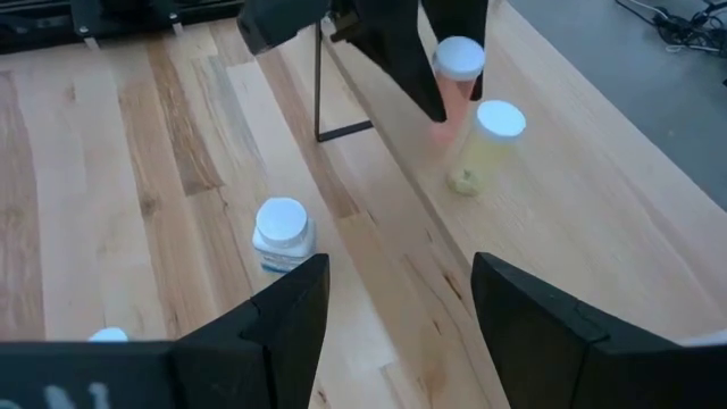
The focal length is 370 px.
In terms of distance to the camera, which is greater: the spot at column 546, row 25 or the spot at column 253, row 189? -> the spot at column 546, row 25
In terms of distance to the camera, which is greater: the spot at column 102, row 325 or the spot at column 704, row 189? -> the spot at column 704, row 189
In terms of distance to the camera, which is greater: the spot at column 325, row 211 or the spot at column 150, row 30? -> the spot at column 150, row 30
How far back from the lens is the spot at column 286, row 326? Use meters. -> 0.068 meters
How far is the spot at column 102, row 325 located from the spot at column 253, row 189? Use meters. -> 0.181 meters
